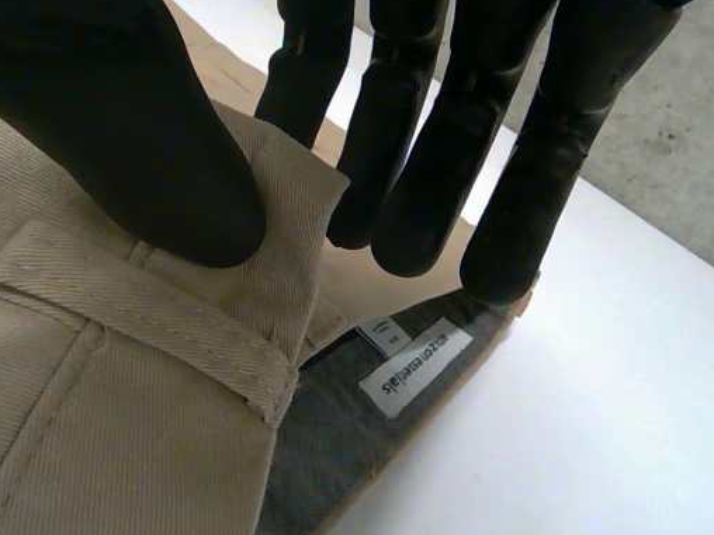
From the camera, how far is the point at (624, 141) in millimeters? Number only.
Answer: 576
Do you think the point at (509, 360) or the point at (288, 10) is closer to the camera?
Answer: point at (288, 10)
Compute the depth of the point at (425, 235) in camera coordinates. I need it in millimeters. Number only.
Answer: 129
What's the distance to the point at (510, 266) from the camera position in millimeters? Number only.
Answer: 118
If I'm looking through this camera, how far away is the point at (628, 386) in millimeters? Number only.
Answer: 285
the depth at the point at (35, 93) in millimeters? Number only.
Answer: 60
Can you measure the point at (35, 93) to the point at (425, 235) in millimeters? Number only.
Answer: 86
